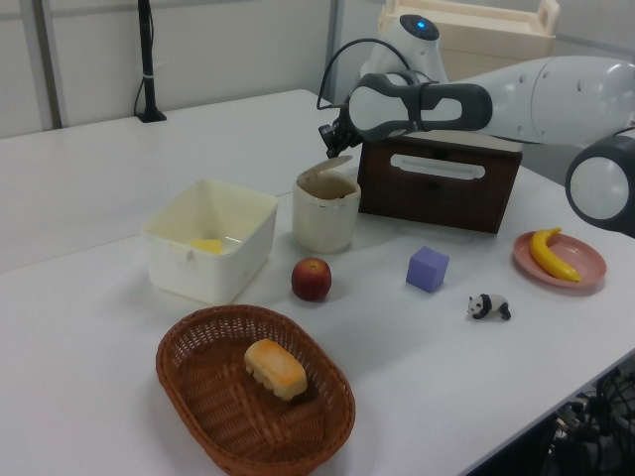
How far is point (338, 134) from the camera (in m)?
1.157
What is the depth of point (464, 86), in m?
0.795
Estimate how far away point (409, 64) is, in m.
0.967
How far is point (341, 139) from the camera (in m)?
1.172
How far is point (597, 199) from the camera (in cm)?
63.9
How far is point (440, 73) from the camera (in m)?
0.956
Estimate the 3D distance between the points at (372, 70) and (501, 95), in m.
0.298
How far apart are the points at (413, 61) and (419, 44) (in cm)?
3.1
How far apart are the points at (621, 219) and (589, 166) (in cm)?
6.5
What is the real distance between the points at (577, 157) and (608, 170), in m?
0.048
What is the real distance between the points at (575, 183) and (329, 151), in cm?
62.9
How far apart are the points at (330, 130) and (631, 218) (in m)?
0.622
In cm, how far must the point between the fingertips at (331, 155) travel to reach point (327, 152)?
1.8
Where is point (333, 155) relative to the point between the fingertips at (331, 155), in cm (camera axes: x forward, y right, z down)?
-1.9, 0.4, 0.3
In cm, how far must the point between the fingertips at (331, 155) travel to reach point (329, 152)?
2.4
